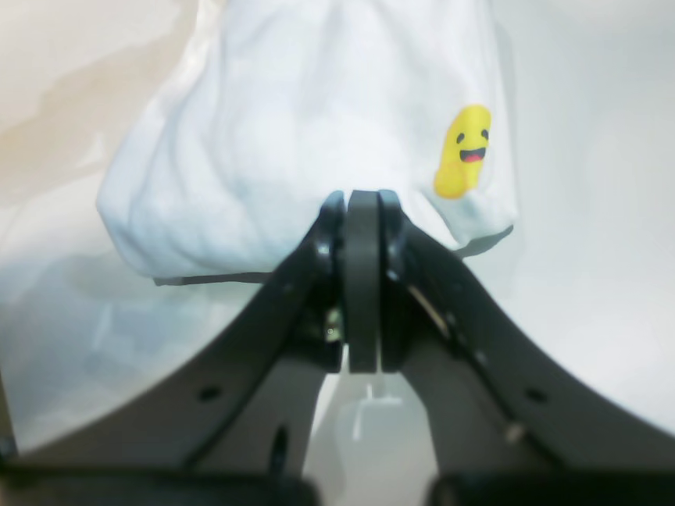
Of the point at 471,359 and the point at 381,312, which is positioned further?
the point at 381,312

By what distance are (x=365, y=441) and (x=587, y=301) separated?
0.110m

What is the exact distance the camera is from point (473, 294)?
0.078 m

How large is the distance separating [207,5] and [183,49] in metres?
0.037

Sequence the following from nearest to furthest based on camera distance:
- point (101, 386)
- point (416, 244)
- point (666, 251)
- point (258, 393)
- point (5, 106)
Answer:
point (258, 393)
point (416, 244)
point (666, 251)
point (101, 386)
point (5, 106)

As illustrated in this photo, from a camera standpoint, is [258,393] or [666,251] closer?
[258,393]

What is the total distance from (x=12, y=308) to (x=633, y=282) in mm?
336

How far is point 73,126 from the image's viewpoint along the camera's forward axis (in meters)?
0.317

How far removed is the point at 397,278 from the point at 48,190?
297 mm

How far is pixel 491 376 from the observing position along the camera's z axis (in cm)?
6.0

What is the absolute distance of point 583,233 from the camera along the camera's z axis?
0.559ft

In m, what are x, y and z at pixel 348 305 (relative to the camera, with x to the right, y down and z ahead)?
(0.003, 0.011, 0.094)

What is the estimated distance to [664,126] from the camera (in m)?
0.169

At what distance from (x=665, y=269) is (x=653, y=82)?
0.089 m

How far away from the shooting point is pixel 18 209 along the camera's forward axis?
0.311m

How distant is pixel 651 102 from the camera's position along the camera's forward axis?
0.174 m

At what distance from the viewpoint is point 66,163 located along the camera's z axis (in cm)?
30.8

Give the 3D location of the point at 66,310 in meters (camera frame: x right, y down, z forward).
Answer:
(-0.151, 0.032, 0.267)

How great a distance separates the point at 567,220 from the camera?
174 mm

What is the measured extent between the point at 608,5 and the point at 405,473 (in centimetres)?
24.0

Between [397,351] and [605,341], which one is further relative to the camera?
[605,341]

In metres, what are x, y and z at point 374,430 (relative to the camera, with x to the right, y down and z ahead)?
(0.017, 0.075, 0.183)

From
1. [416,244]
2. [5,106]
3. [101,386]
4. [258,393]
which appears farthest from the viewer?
[5,106]
